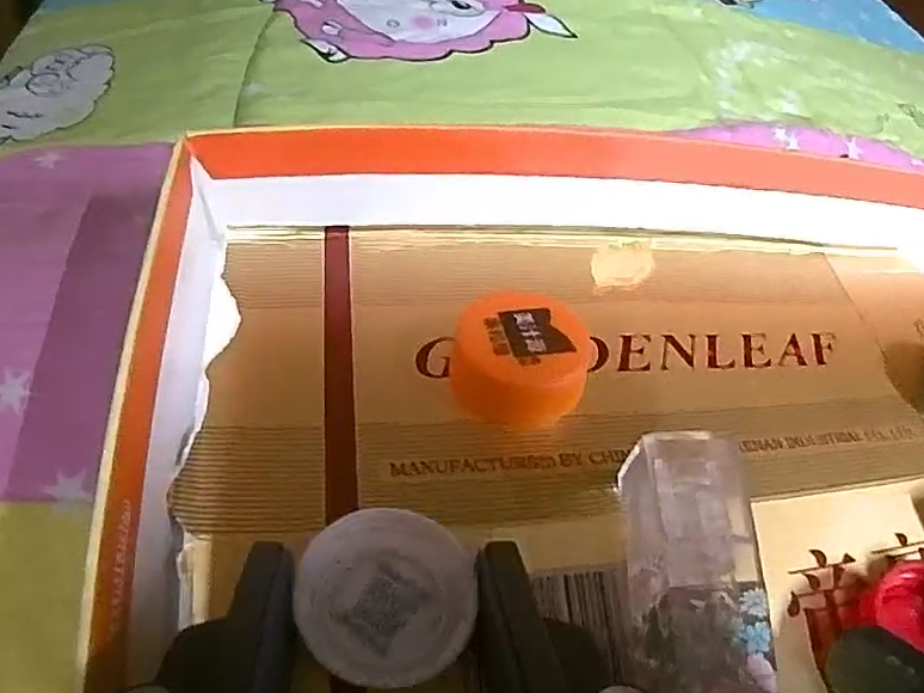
Q: Tell me the width of the orange cap seen at <516, 366> in the real world. No need to be exact.
A: about 1 in
Q: The orange cap seen at <516, 366> or the white cap seen at <385, 613>: which one is nearer the camera?
A: the white cap
Q: From this vantage point, how far off is the cartoon sheep cloth? No need to be exact.
A: about 10 in
